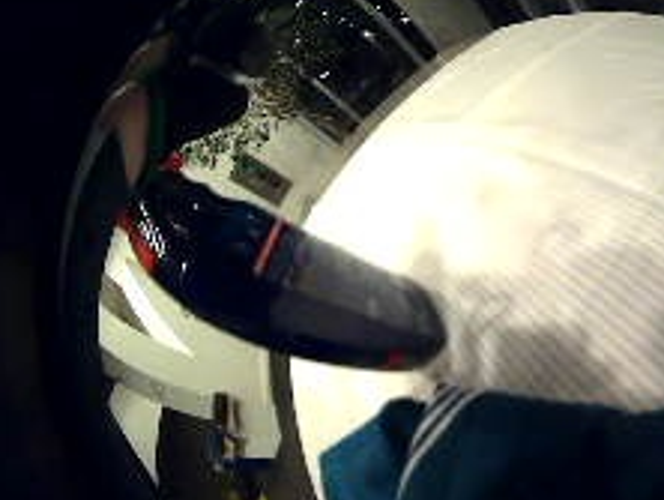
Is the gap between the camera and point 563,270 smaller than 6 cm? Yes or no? No
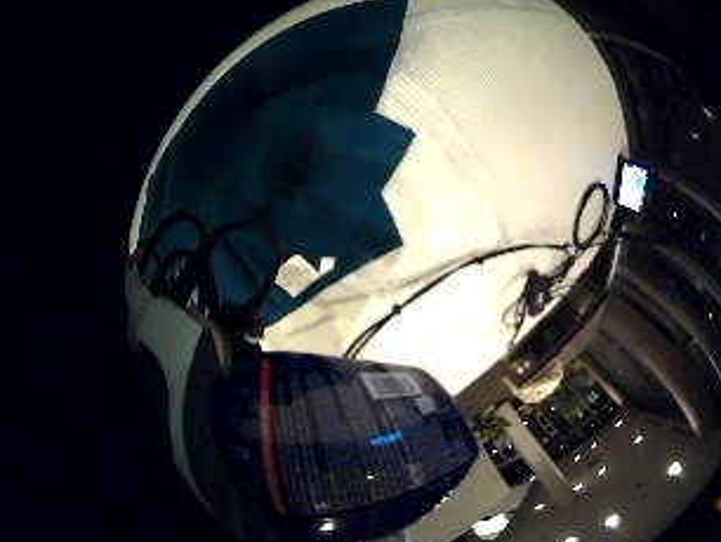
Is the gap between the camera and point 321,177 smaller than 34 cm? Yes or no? Yes
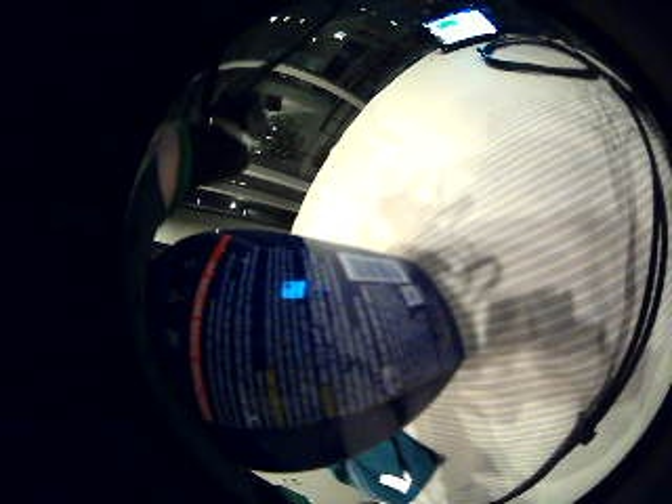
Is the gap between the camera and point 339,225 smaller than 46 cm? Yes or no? Yes
